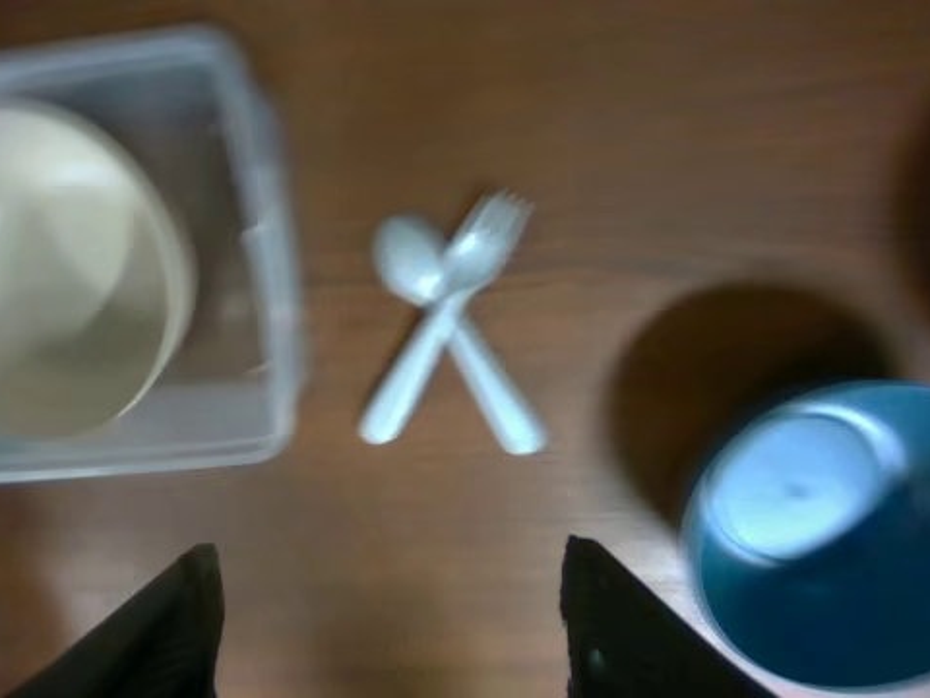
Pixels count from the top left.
Sliding the camera sideways to get the blue cup at <843, 520> out of the shot quickest, which way should it move, right or left?
Options: right | left
Answer: left
After spinning the image half a turn, is the blue cup at <843, 520> on the left-hand side?
Options: yes | no
Answer: yes
